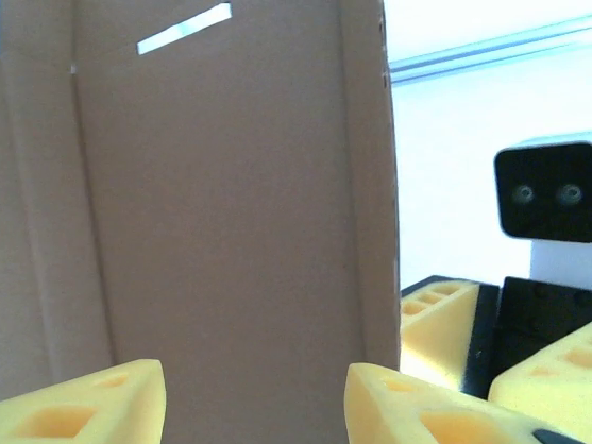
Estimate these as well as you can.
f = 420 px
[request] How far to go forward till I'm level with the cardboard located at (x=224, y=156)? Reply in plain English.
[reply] 114 mm ahead.
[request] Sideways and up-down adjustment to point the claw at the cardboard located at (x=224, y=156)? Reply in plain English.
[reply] Slide 15 mm left and 19 mm up.
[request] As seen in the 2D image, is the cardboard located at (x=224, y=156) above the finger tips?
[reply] Yes.
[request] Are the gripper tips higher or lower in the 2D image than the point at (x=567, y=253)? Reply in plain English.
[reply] In the 2D image, the gripper tips appear lower than the point at (x=567, y=253).
